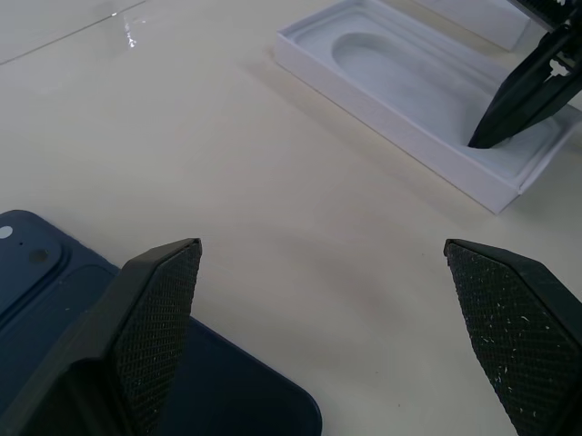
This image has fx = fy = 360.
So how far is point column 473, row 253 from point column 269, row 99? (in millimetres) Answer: 171 mm
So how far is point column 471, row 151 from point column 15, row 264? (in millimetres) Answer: 231 mm
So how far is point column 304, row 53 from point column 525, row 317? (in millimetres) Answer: 202 mm
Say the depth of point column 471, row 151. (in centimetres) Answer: 20.8 cm
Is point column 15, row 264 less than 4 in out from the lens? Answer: no
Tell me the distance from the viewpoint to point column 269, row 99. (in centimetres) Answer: 22.5 cm
